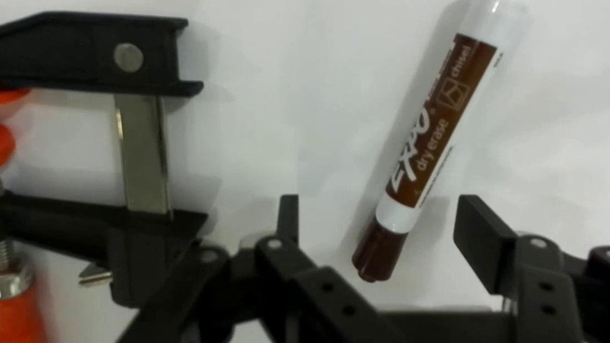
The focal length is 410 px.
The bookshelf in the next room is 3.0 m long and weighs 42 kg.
> More than 2 in between the camera and the point at (x=151, y=102)?
Yes.
> I want the depth gap: how far behind the marker at (x=434, y=130) is the point at (x=385, y=303)? Measure in inches. Roughly is fine.
2
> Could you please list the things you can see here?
Marker, clamp, gripper fingers, white surface
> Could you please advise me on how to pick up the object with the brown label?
Grip it gently across the middle of its barrel, keeping the cap on.
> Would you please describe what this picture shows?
A brown Expo dry erase marker lies on a white surface between black gripper fingers, with a black and orange clamp on the left.
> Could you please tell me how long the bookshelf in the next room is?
The bookshelf is 3.0 m long.
